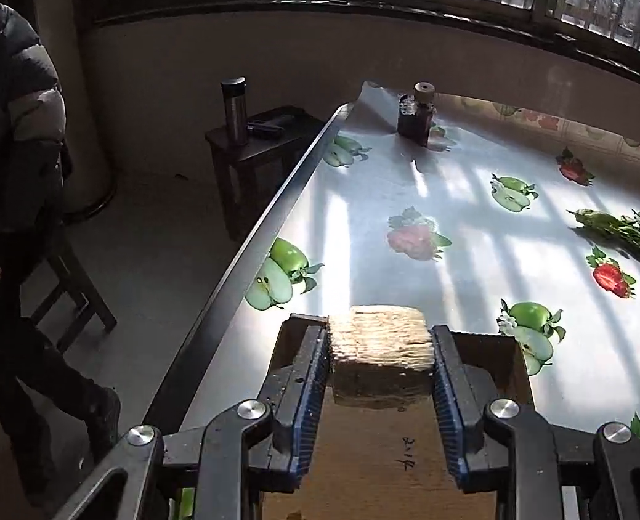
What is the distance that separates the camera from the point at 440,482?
242mm

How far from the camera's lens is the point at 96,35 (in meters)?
1.305

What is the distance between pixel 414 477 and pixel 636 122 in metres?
1.420

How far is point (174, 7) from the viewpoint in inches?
47.55

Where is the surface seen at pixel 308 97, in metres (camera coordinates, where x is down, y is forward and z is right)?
(-0.592, 1.306, -0.056)

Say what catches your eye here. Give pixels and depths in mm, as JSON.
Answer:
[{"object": "dark bottle", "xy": [417, 115], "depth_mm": 561}, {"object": "table", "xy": [441, 204], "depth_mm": 477}, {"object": "flask", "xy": [233, 118], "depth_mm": 1051}, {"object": "open cardboard box", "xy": [380, 519], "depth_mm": 226}, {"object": "beige sugarcane chunk", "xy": [380, 355], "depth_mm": 101}]

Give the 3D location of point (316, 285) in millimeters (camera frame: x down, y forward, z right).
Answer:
(26, 386, -4)

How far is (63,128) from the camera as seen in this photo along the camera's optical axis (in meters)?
0.671

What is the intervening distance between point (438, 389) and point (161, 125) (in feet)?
5.897

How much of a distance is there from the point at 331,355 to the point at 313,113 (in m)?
1.359

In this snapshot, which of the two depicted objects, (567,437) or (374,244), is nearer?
(567,437)

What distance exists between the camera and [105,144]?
174.0cm

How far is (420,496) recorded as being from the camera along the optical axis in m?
0.236

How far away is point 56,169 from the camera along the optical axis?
2.461 feet

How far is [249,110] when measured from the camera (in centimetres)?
140.6

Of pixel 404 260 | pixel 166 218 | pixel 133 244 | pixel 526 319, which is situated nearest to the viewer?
pixel 526 319

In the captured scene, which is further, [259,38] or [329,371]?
[259,38]

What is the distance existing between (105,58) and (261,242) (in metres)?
1.639
